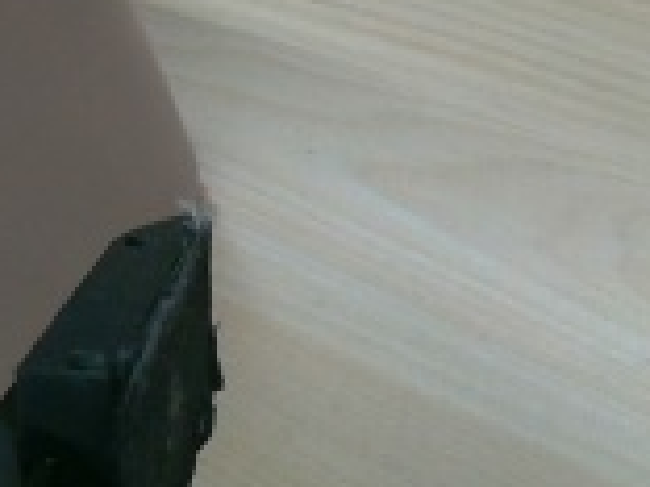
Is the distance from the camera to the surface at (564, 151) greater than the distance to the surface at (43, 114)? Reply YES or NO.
YES
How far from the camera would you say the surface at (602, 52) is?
27.5 cm
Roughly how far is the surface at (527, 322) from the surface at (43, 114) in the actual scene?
12.8 cm
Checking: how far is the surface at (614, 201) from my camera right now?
24.8 cm
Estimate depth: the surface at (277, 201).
26.6 cm
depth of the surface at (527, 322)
23.4 cm
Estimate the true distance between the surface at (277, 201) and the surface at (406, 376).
6.7 cm
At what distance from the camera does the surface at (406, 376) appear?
23.2 cm
